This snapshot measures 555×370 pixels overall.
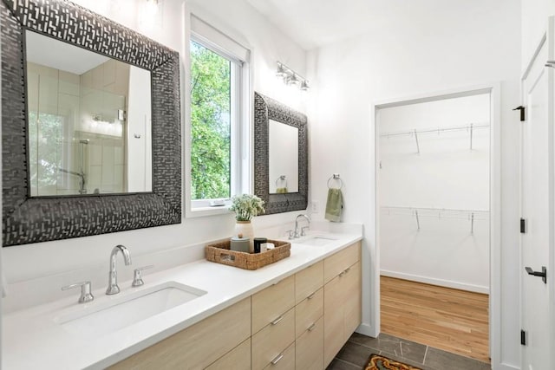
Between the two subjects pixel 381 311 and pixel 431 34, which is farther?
pixel 381 311

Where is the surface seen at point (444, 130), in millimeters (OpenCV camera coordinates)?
(2073, -678, 3771)

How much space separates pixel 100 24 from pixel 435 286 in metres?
4.19

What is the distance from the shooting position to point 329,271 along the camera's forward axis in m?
2.11

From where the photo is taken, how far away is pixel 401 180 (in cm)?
413

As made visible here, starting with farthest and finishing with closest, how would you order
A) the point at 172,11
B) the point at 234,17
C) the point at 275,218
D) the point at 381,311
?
the point at 381,311 → the point at 275,218 → the point at 234,17 → the point at 172,11

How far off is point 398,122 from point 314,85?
1.67 metres

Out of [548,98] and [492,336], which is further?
[492,336]

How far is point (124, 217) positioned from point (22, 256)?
397mm

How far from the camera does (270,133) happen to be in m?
2.52

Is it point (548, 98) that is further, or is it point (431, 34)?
point (431, 34)

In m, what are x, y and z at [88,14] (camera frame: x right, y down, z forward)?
(-0.83, -0.75, 1.33)

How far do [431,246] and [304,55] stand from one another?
2805 millimetres

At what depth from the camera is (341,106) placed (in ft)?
9.39

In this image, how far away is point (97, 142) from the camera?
1381 mm

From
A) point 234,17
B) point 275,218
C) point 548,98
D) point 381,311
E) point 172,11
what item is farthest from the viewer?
point 381,311

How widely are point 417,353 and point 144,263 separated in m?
2.15

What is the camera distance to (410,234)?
402 cm

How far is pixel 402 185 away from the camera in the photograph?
412 centimetres

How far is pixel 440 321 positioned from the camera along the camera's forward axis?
287cm

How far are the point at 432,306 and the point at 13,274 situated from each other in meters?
3.48

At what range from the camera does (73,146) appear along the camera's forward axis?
4.25 feet

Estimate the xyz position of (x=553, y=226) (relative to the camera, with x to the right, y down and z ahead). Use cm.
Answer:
(114, 17, 126)
